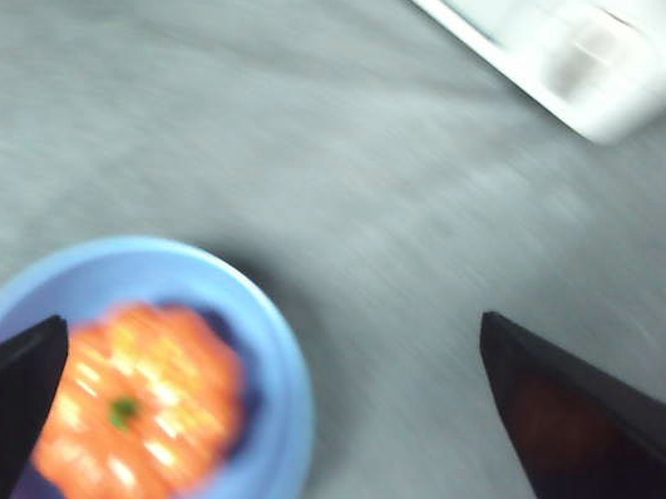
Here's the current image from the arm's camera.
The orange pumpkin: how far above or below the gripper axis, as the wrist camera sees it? down 80 mm
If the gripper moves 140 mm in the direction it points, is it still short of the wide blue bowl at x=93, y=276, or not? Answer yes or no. no
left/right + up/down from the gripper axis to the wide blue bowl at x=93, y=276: left 78 mm, down 48 mm
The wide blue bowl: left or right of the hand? left
